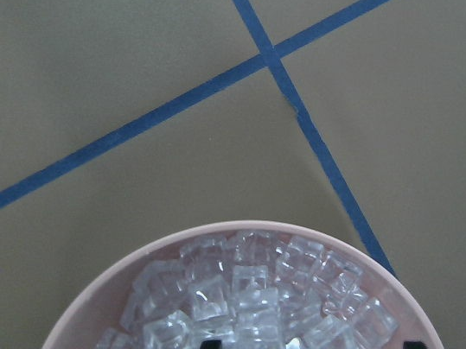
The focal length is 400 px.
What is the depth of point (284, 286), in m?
0.229
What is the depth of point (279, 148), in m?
0.280
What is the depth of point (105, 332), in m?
0.226
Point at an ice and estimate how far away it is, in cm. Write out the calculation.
Location: (168, 332)
Opposite edges: (143, 329), (189, 329)
Apparent size = 189 − 143 = 46 px
Actual size ≈ 2.6 cm
Depth = focal length × actual size ÷ apparent size = 400 × 2.6 ÷ 46 = 22.6 cm
